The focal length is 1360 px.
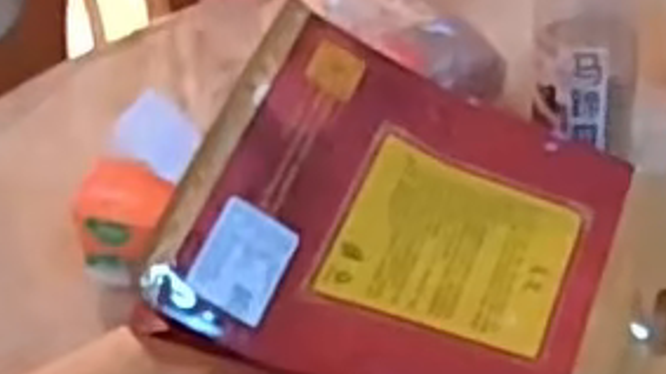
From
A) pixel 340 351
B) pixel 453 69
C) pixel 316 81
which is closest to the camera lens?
pixel 340 351

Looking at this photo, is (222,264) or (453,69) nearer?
(222,264)

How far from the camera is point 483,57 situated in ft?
3.38

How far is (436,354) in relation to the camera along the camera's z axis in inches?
32.14

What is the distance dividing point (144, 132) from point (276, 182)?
9.1 centimetres

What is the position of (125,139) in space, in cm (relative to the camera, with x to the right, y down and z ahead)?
(-13.1, -3.0, 87.8)

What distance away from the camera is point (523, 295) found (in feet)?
2.77

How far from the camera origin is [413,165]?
90.2 centimetres

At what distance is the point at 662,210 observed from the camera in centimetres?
90.3

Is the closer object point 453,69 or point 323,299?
point 323,299

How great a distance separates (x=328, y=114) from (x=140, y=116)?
0.12 metres

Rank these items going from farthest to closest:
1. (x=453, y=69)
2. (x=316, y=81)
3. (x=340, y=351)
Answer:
(x=453, y=69) > (x=316, y=81) > (x=340, y=351)

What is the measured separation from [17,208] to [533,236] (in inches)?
15.39

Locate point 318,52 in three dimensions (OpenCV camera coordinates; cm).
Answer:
(-0.9, -8.9, 90.8)

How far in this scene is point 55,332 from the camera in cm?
96.7

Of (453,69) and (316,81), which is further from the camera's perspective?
(453,69)

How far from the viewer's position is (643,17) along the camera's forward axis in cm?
103.0

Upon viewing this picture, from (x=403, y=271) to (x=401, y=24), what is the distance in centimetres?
23.0

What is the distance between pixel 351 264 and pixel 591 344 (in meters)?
0.16

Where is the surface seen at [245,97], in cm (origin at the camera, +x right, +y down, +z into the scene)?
(-5.5, -5.7, 87.8)

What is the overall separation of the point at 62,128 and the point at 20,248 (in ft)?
0.48

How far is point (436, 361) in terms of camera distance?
0.81 meters

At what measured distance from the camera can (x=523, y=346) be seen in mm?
817
